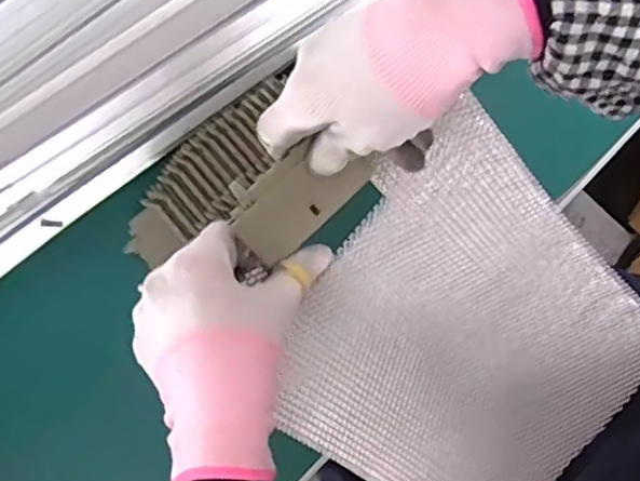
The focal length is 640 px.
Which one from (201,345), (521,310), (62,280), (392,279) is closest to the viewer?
(201,345)

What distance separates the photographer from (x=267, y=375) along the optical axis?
0.335 m

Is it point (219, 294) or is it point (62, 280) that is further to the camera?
point (62, 280)

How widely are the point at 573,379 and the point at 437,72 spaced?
33.1 centimetres

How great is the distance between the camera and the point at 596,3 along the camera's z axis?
0.254 meters

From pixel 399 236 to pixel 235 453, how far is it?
18.4 centimetres

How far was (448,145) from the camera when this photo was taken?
1.380 feet

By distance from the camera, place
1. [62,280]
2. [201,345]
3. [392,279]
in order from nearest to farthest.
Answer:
[201,345]
[392,279]
[62,280]

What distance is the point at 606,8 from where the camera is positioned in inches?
10.00

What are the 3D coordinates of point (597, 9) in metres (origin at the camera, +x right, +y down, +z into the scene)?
(0.114, -0.094, 0.255)

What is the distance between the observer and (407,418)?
1.578ft

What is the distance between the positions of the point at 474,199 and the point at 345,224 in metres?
0.099

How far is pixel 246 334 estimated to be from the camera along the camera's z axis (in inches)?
13.35

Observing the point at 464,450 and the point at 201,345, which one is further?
the point at 464,450

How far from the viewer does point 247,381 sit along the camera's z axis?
0.330m

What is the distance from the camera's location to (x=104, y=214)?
0.580m

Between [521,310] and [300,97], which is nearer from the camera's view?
[300,97]

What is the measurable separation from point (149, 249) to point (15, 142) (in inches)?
4.59

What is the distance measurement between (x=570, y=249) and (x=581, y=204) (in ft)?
2.019

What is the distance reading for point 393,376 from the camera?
1.544ft

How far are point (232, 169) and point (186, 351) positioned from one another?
213 millimetres

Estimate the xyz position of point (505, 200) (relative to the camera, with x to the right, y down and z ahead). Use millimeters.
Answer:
(137, -28, 455)

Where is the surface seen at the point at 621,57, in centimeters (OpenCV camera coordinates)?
(13.2, -7.9, 26.9)
